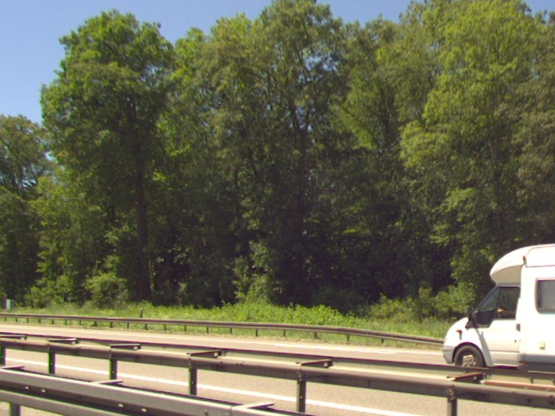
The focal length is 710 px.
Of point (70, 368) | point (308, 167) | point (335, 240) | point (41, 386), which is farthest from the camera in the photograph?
point (308, 167)

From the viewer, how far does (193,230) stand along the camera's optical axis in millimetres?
72003

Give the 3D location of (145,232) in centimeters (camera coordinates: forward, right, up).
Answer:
(7501, -1323, -253)

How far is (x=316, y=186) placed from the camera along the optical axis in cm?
5525

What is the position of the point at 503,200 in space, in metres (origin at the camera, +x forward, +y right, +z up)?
(39.92, 12.97, 0.51)

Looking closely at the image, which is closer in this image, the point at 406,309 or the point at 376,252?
the point at 406,309

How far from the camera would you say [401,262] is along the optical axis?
4906 cm

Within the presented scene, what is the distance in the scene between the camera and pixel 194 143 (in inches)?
2994

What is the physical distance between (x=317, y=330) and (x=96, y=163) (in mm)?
41999

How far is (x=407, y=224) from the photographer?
47511 mm

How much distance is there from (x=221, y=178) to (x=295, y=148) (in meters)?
13.8

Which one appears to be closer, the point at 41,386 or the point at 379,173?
the point at 41,386

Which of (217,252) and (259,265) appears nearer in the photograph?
(259,265)

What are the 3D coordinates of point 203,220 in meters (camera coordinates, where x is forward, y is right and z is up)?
(72.50, -7.15, -1.25)

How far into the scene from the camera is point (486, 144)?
159 feet

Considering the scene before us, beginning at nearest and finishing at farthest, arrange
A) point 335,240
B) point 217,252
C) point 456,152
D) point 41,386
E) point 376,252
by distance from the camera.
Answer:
point 41,386, point 456,152, point 376,252, point 335,240, point 217,252

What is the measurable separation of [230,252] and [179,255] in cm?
1910

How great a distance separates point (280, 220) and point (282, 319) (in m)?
13.0

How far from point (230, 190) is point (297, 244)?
13.0 meters

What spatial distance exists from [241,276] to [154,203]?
20703 millimetres

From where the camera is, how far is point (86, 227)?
81.5 m

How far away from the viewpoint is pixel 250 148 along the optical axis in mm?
54726

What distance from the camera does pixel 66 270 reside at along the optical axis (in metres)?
82.2
